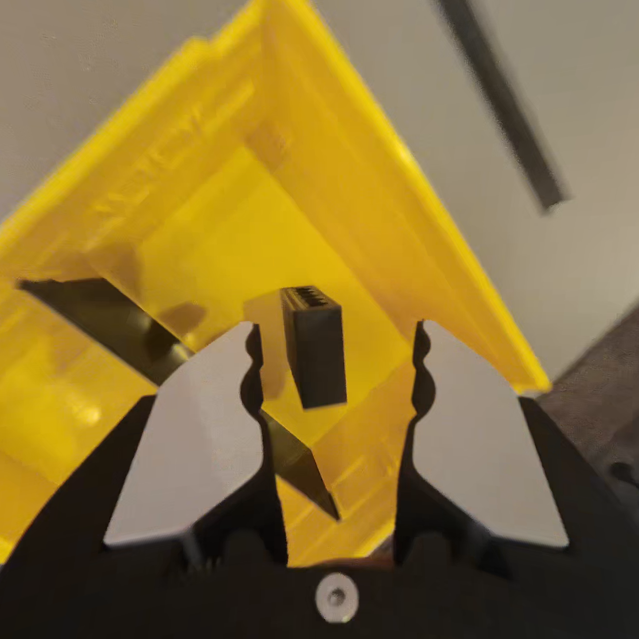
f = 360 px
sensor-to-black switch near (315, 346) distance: 17.3 cm
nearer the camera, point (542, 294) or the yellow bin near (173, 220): the yellow bin near (173, 220)
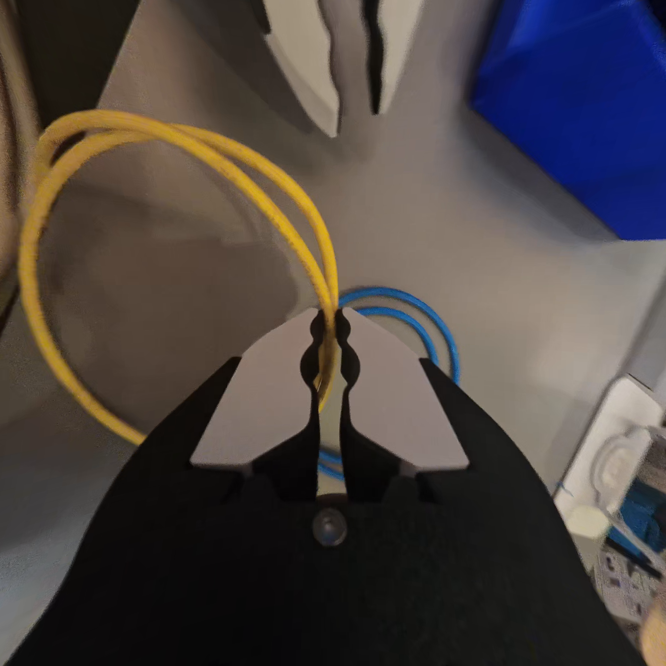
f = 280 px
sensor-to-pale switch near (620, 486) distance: 42.0 cm
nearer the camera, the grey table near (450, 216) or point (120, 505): point (120, 505)
